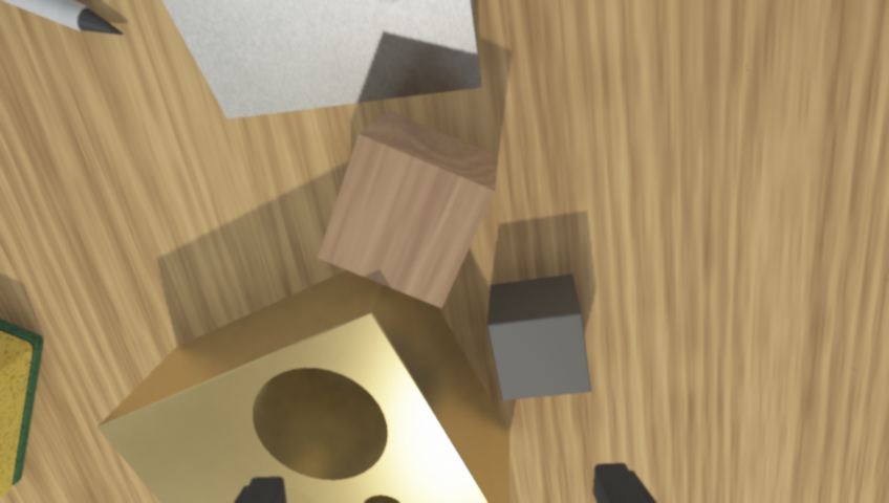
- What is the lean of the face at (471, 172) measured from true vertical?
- 0 deg
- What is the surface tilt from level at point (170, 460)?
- 0 deg
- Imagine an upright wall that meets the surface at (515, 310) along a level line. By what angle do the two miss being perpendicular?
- 90 deg
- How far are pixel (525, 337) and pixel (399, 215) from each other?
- 6.6 centimeters
